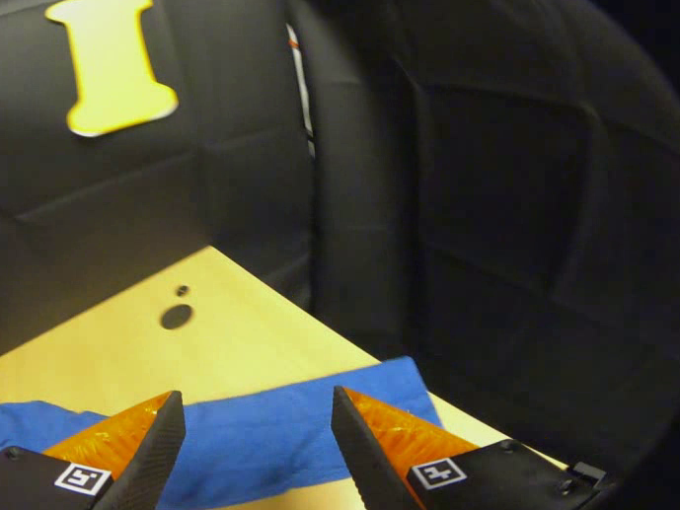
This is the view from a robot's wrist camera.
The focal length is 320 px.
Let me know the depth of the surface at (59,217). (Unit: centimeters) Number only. 32.1
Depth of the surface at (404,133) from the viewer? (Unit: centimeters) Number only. 54.8
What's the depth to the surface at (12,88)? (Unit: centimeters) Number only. 18.0
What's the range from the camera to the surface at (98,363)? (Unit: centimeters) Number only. 29.9
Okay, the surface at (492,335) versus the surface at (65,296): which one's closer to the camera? surface at (65,296)
